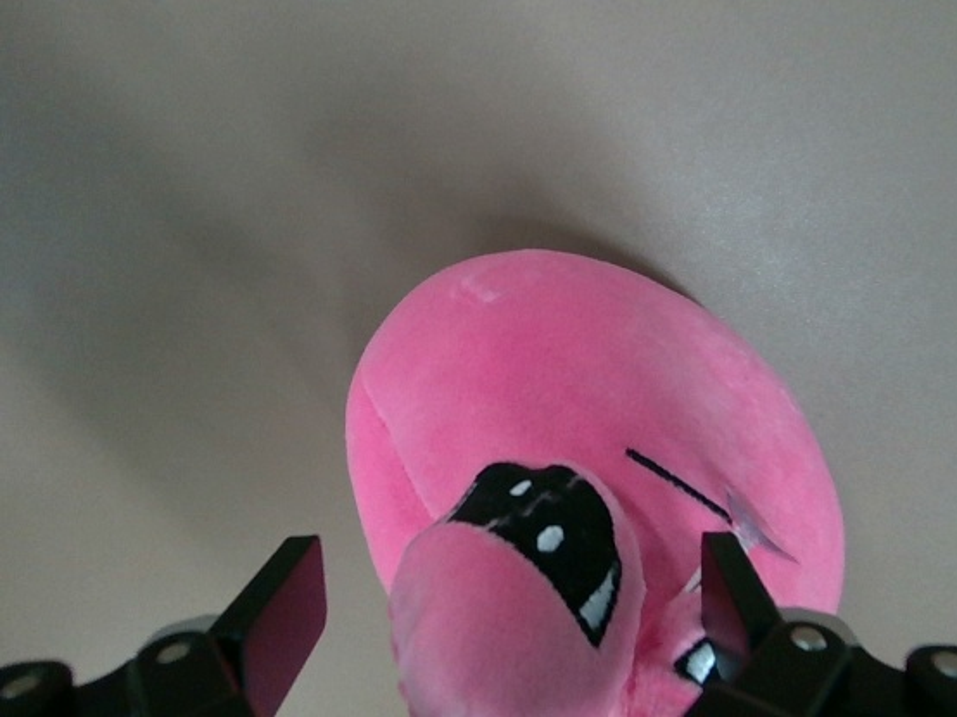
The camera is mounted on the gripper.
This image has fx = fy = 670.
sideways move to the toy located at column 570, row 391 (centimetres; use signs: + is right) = 1.5
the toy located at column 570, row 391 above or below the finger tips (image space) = above
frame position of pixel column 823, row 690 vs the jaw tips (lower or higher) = lower
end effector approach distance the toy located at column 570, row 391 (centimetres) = 2.3
